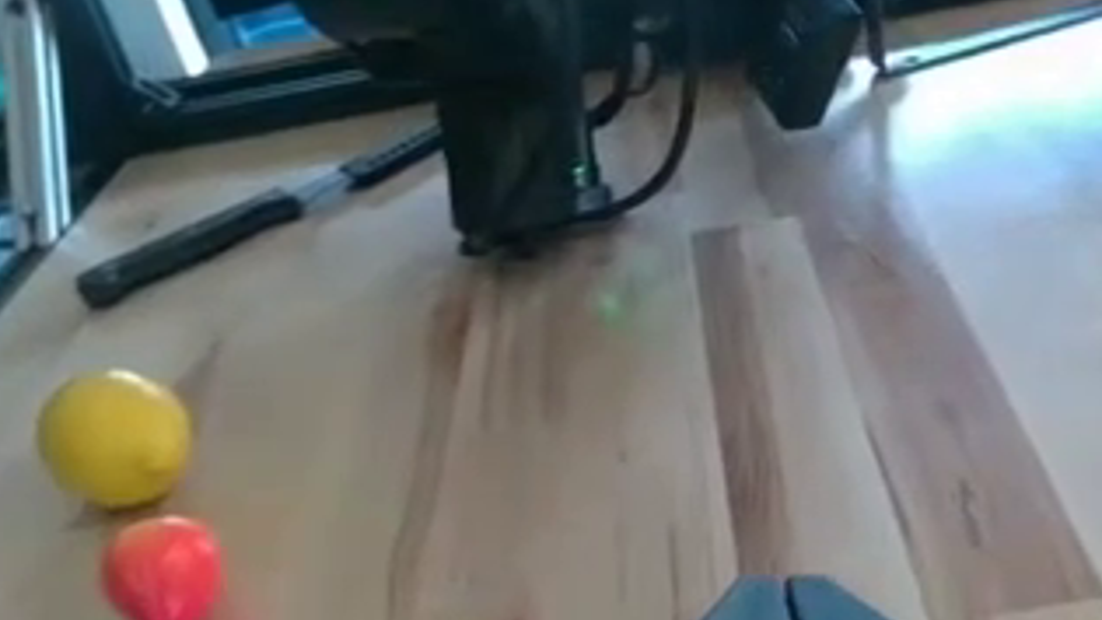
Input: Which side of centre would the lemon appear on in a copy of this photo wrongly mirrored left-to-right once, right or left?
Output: right
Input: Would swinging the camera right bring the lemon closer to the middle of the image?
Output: no
